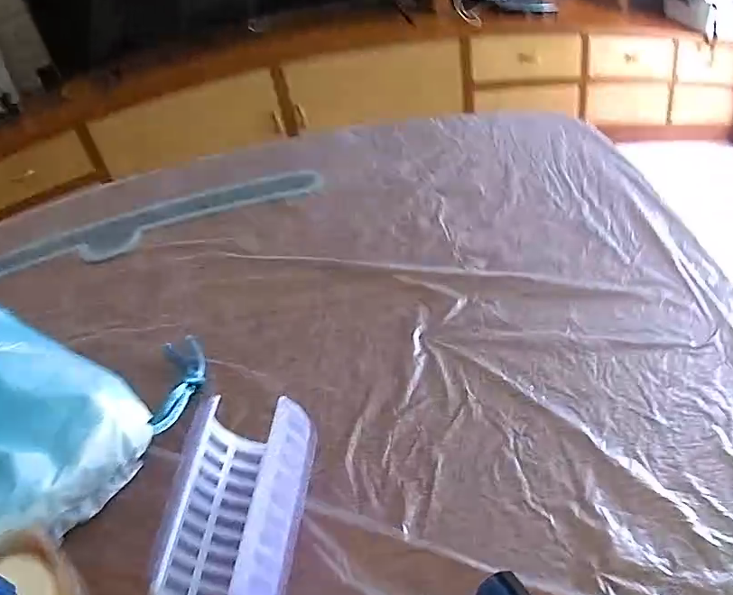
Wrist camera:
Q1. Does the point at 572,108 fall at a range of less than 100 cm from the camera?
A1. No

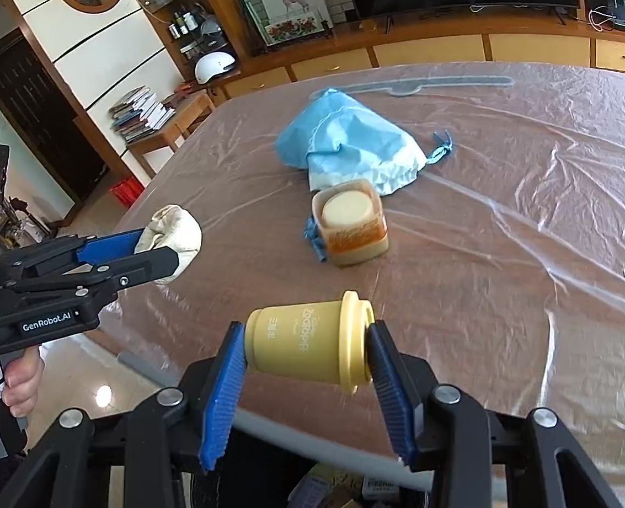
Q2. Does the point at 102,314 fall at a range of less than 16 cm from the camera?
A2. No

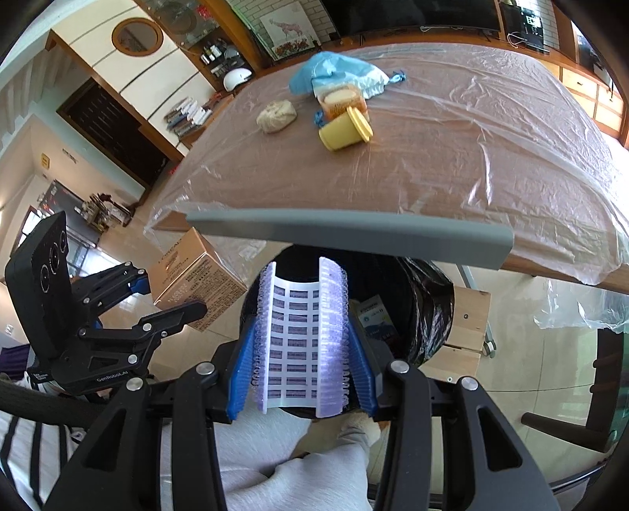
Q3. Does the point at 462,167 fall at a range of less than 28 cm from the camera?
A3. Yes

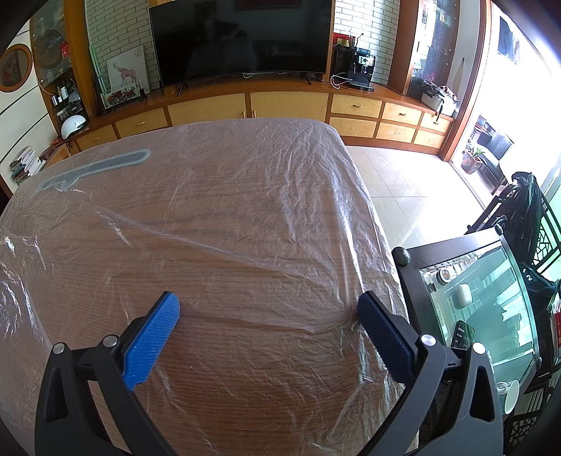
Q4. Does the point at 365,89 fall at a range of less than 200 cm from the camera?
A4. Yes

